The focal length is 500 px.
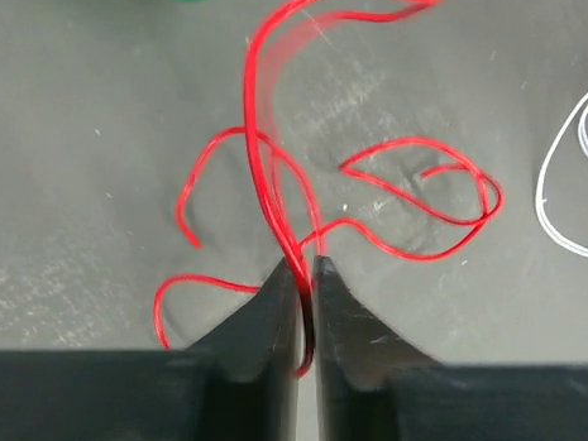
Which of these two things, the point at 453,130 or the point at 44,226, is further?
the point at 453,130

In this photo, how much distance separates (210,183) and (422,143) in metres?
0.11

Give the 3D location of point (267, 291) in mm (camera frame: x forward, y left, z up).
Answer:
(114, 6, -16)

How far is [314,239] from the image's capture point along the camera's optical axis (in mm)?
239

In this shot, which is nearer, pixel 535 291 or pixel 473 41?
pixel 473 41

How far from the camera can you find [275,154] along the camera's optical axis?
230 mm

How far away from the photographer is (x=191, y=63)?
21.6 cm

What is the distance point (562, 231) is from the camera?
0.27 metres

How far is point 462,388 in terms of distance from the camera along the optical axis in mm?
33

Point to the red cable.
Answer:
(271, 167)

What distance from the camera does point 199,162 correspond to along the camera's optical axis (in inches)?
8.80

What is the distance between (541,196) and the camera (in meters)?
0.26

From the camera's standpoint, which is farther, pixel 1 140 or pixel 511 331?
pixel 511 331

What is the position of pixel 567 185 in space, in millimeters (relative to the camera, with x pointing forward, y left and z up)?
(263, -148, 19)

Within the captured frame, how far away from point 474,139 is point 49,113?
0.654ft

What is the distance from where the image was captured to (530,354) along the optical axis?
0.28m

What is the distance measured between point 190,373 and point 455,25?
0.792 ft

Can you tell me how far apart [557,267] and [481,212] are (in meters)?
0.06
